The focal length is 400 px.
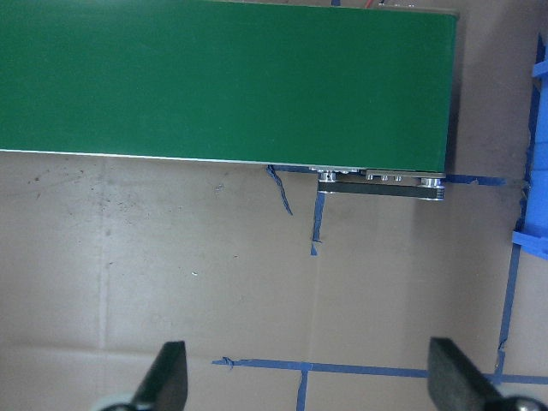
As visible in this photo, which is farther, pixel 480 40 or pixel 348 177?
pixel 480 40

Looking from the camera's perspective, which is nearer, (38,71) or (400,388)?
(38,71)

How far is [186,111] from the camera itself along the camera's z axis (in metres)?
0.383

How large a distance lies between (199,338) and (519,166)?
42.9 cm

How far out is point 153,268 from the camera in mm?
470

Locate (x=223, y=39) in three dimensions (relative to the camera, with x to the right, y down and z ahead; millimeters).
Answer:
(-53, -156, 378)

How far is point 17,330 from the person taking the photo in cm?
47.7

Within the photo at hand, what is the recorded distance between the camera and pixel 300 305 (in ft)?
1.559

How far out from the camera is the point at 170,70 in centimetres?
38.0

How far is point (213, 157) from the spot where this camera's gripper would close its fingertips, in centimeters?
26.3

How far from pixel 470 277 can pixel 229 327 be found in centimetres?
29.5

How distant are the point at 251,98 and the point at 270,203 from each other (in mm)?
131

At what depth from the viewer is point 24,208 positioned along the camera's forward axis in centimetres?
46.2

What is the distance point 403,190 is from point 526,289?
22.2 cm

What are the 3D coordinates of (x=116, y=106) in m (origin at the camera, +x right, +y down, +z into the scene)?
(-0.157, -0.093, 0.383)

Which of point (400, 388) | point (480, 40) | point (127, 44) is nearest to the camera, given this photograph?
point (127, 44)

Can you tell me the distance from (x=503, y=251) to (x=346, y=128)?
0.835ft

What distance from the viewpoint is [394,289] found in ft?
1.553

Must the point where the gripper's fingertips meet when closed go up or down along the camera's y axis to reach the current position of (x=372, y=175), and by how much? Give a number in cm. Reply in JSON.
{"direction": "up", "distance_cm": 8.7}

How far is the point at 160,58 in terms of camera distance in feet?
1.245

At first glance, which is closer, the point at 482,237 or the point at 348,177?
the point at 348,177

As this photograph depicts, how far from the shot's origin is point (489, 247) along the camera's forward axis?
1.538 ft

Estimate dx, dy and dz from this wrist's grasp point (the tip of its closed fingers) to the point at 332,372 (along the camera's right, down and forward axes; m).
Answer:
(0.055, 0.148, 0.323)

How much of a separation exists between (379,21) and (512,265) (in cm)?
32.1

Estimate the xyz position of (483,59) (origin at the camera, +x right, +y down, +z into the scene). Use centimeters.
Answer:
(23.2, -16.3, 44.8)

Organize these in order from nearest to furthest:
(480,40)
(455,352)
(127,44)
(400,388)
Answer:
(455,352), (127,44), (480,40), (400,388)

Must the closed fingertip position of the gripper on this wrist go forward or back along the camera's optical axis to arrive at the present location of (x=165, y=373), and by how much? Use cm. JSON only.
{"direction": "back", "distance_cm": 4.0}
